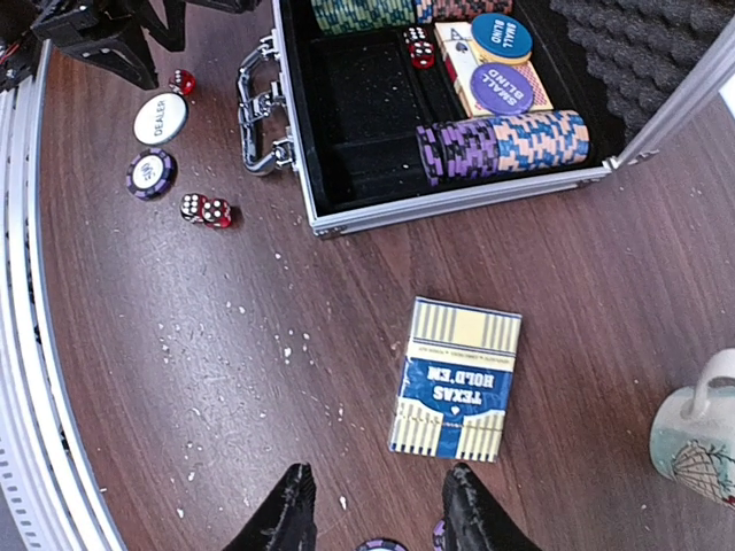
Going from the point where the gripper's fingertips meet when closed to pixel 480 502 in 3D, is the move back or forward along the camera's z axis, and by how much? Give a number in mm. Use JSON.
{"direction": "back", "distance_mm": 22}

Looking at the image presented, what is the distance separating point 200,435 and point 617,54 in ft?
1.203

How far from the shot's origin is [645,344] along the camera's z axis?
0.784ft

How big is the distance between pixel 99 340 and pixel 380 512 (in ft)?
0.758

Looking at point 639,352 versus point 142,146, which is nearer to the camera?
point 639,352

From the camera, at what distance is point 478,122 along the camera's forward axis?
222mm

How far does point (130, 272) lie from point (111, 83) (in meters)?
0.190

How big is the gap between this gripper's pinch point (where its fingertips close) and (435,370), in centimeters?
12.7

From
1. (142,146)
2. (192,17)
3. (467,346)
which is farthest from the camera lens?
(192,17)

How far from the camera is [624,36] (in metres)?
0.174

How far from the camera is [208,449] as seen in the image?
0.223m

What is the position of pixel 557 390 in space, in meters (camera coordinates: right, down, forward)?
(0.124, 0.079, 0.233)

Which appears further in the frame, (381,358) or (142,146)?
(142,146)

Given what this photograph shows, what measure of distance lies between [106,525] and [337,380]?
226 mm

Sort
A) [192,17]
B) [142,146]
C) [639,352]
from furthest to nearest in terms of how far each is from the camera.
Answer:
[192,17] → [142,146] → [639,352]

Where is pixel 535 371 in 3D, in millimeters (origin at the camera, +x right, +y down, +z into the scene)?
(107, 65, 236)

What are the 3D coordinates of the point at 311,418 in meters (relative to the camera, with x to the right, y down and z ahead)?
(-0.038, 0.090, 0.229)

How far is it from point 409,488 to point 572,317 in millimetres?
157

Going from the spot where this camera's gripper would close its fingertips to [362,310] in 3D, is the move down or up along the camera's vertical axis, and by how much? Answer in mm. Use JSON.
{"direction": "up", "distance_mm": 31}

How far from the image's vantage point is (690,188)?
0.863 feet

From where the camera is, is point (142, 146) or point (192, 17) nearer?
point (142, 146)

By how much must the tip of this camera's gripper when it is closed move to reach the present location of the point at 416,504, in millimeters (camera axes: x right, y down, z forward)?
(26, 94, 127)

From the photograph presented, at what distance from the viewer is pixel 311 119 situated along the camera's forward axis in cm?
22.9

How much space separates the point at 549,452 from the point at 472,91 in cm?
25.0

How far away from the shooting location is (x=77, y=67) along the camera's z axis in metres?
0.280

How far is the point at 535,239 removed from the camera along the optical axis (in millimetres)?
252

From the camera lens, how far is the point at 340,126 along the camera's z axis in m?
0.258
